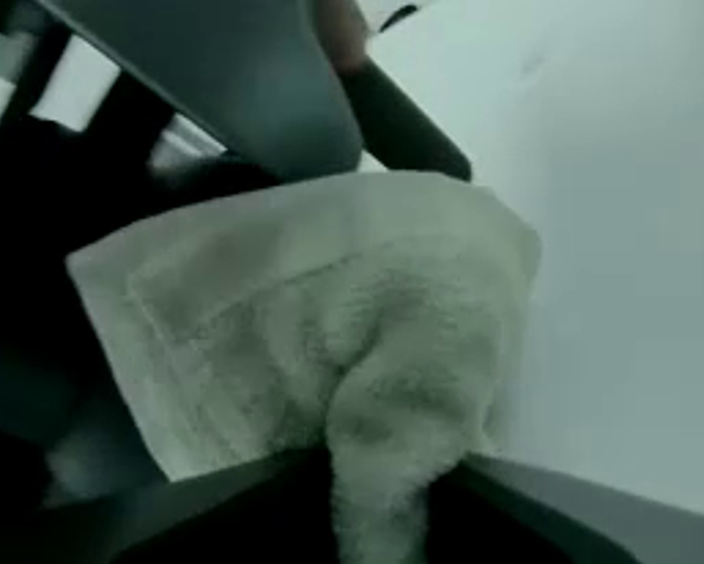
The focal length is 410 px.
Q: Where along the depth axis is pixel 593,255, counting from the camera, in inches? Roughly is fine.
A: Depth: 7 inches.
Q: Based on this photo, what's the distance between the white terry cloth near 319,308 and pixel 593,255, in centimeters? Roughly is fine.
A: Somewhere around 15 centimeters.
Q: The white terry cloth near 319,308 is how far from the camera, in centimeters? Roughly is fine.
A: 10 centimeters or so.
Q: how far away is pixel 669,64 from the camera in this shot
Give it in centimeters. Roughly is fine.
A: Looks like 19 centimeters.
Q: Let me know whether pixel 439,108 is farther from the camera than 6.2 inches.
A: Yes.
